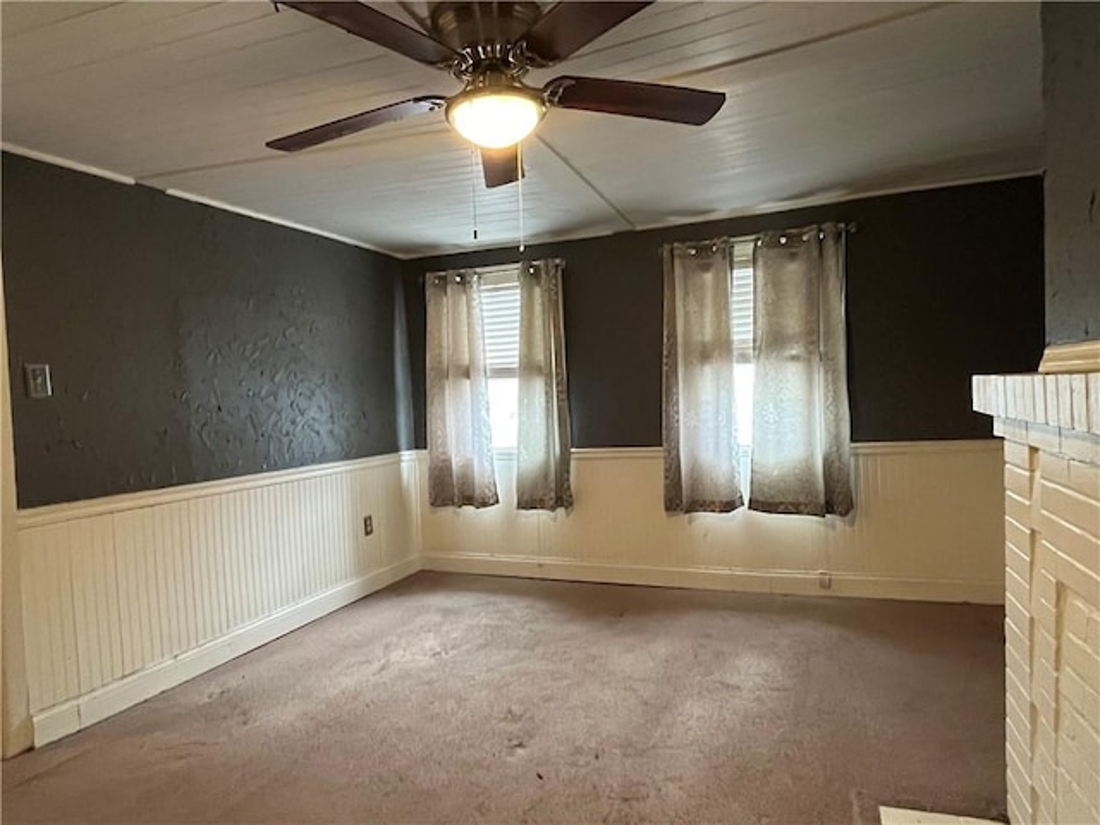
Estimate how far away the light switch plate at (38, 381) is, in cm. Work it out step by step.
Edges: (38, 363), (38, 399)
True size ≈ 13.7 cm
Size in the image = 399 - 363 = 36 px
Focal length ≈ 690 px
Depth = focal length * true size / size in the image = 690 * 13.7 / 36 = 262.6 cm
